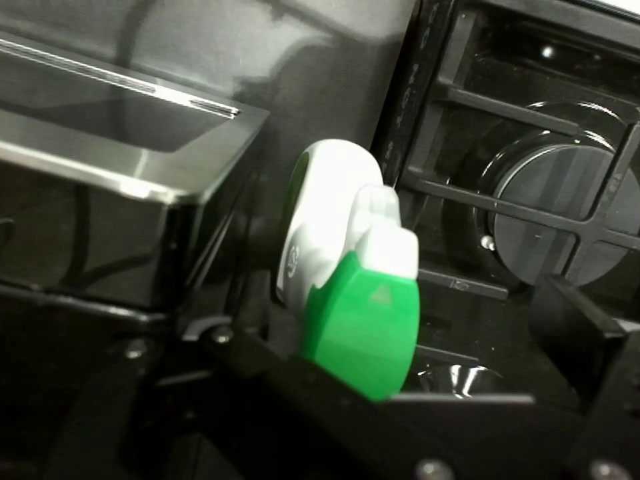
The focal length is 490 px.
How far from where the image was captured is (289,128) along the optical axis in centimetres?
40.6

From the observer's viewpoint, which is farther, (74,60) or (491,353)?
(491,353)

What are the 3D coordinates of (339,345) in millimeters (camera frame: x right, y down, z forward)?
(6, 35, 162)

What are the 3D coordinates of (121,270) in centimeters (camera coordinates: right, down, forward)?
(-4.4, 0.7, 10.8)

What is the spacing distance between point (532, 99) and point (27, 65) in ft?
1.140

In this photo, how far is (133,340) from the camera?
10.8 cm

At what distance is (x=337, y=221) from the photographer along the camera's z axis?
0.866 feet

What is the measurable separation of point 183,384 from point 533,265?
13.13 inches

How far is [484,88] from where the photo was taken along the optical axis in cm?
36.9

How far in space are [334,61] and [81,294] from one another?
1.079 feet

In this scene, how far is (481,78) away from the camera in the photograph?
36.5cm

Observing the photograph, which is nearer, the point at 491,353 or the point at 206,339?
the point at 206,339

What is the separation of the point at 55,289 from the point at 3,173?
0.089ft

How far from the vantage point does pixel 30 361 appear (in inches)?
4.42

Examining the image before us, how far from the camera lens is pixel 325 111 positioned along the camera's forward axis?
15.88 inches

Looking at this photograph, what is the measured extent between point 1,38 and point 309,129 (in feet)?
0.737

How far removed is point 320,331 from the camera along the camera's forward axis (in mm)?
162

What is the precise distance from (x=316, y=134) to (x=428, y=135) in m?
0.113

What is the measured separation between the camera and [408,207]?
1.129 feet

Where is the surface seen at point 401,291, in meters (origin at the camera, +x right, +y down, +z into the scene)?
(0.026, 0.017, 0.157)

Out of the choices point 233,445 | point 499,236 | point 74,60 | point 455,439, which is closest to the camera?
point 455,439

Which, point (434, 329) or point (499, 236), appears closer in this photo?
point (499, 236)

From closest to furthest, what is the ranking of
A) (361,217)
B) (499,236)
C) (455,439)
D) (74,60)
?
(455,439) < (361,217) < (74,60) < (499,236)
